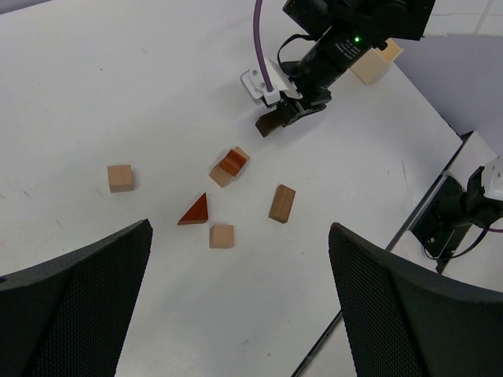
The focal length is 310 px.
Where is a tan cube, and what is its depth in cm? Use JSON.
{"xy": [121, 182], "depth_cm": 41.9}
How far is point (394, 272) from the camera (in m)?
0.084
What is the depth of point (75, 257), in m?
0.098
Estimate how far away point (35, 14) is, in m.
0.482
